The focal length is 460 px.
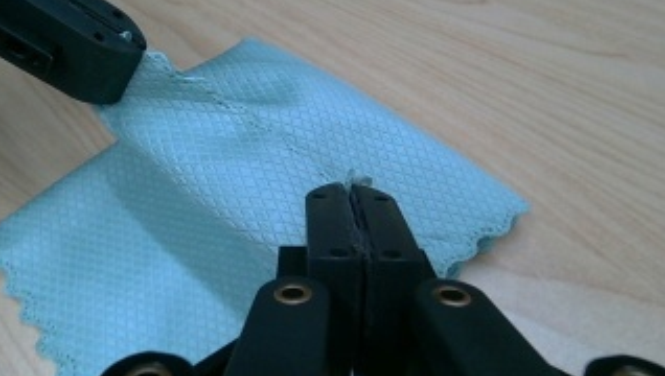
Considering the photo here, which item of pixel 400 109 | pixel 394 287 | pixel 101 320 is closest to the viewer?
pixel 394 287

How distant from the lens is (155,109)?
0.125m

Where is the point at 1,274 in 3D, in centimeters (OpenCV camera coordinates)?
(-11.1, 2.9, 14.5)

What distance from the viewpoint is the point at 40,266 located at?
0.145 m

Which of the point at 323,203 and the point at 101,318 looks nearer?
the point at 323,203

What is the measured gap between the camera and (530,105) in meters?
0.182

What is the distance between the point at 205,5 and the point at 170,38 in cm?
3.0

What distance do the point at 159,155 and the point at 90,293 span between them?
0.051 metres

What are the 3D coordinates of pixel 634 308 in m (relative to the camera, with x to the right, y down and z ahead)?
(0.086, 0.034, 0.132)

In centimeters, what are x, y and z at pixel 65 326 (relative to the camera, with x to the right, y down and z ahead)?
(-8.1, 4.2, 13.1)

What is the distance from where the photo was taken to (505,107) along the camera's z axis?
18.1cm

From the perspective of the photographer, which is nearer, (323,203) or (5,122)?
(323,203)

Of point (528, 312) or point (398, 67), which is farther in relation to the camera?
point (398, 67)

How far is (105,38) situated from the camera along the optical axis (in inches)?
4.84

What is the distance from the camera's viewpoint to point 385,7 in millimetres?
225

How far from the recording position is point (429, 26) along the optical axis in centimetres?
21.5

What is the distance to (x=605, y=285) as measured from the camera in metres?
0.137

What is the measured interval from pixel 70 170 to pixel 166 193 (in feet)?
0.179

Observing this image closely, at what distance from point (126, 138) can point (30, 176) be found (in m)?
0.075

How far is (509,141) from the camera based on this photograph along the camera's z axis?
6.74 inches

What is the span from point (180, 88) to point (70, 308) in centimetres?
7.5

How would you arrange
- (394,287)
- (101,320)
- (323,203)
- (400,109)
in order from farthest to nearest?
1. (400,109)
2. (101,320)
3. (323,203)
4. (394,287)

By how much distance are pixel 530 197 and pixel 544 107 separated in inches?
1.77
